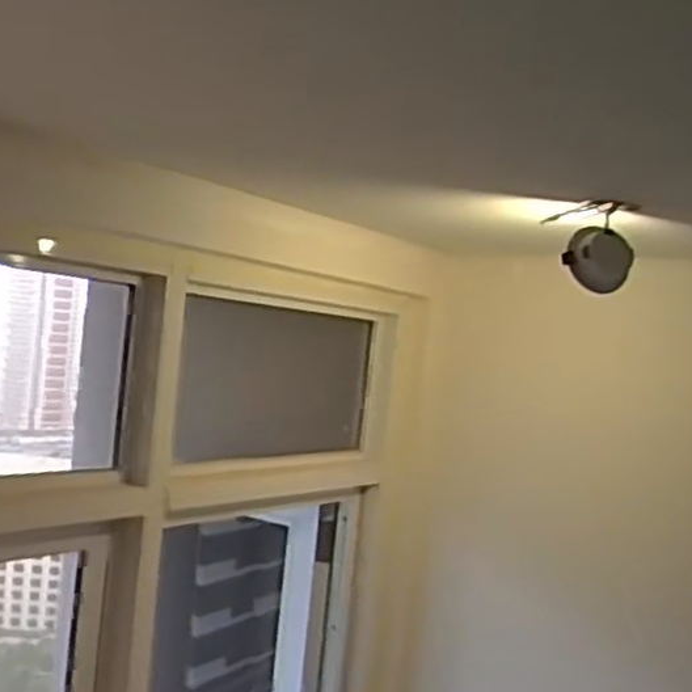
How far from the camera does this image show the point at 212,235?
2120 millimetres

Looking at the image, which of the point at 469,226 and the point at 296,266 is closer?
the point at 469,226

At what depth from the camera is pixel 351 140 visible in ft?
6.691

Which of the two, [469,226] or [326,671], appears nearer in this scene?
[469,226]

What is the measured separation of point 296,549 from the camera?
2.096m

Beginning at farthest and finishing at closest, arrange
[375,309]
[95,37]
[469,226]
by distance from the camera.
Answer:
[95,37] > [375,309] > [469,226]

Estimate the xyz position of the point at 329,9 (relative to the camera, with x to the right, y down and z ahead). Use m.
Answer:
(-0.037, -0.737, 1.960)

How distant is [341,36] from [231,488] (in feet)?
3.524

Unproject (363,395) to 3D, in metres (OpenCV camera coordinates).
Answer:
(0.042, 0.118, 2.115)

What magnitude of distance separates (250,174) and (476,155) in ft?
2.315

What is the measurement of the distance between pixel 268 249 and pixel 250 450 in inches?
21.62

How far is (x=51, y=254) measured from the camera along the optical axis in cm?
203.8

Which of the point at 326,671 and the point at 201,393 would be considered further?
the point at 201,393

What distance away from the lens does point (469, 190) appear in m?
1.789

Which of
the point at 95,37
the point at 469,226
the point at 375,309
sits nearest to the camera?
the point at 469,226

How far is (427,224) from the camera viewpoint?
1.926 meters

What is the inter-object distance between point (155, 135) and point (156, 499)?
3.947 feet

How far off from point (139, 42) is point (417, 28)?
77.9 cm

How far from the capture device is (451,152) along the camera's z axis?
6.047ft

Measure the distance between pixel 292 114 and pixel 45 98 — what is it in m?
0.739

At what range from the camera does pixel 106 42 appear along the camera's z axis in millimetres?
2253

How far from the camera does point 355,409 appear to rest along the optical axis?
2.131 meters

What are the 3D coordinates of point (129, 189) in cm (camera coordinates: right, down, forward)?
(-51.6, -37.2, 210.2)
